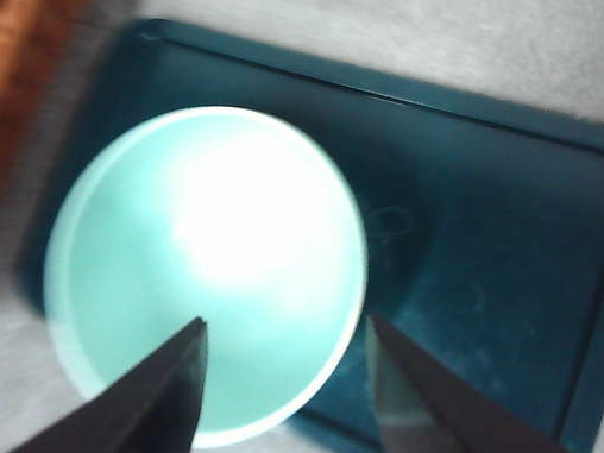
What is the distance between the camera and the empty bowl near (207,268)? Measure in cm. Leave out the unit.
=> 25.2
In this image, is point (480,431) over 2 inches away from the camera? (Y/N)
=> Y
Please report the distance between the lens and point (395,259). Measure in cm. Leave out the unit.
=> 23.6
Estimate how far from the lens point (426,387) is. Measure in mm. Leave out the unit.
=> 90
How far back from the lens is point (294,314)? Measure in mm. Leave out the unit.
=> 235
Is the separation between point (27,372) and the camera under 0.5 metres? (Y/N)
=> Y
